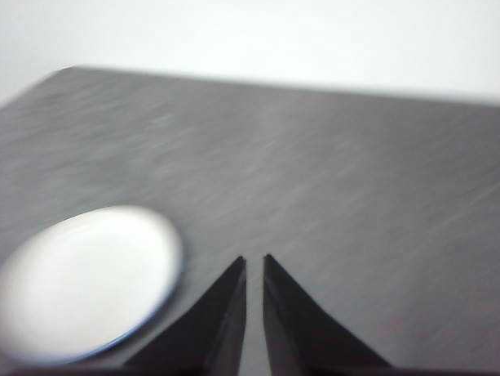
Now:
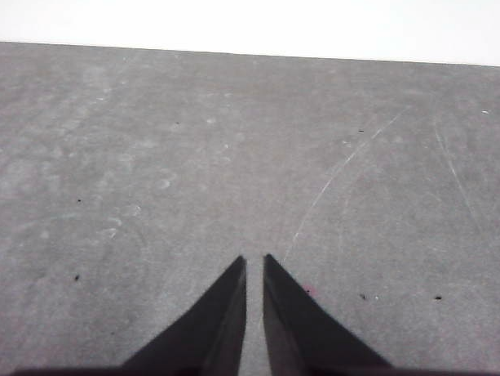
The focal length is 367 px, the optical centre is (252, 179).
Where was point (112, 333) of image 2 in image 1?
hidden
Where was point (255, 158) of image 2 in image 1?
[378, 211]
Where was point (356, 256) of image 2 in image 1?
[439, 303]
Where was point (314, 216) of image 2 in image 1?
[415, 267]
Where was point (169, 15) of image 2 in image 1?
[321, 65]
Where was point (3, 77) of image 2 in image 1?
[206, 118]
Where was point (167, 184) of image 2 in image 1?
[316, 226]
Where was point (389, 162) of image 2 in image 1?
[487, 228]
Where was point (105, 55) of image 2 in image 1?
[270, 96]
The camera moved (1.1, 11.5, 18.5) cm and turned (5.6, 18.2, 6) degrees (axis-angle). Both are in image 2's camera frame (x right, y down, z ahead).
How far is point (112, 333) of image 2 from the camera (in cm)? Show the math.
Same point in image 1: hidden, so can't triangulate
Depth by eye ≈ 22.2 cm
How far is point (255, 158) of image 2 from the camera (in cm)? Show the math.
Same point in image 1: (378, 211)
Lens distortion: small
With the camera's turn undone = (378, 211) rotated by (-5.6, -18.2, -6) degrees = (262, 238)
Parallax in y = 238 − 158 = 80 px
Pixels from centre = 238 − 179 = 59 px
Depth = (focal length × move down − pixels from centre × move ahead) / parallax = (367 × 11.5 − 59 × 18.5) / 80 = (4220.5 − 1091.5) / 80 = 3129 / 80 = 39.1 cm
